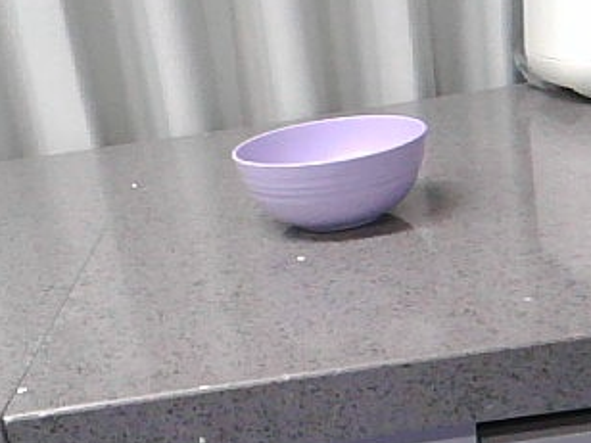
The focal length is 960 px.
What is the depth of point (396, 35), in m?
1.06
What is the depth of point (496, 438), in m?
0.49
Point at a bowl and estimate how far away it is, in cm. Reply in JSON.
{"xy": [323, 175], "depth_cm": 60.4}
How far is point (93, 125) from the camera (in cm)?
107.3
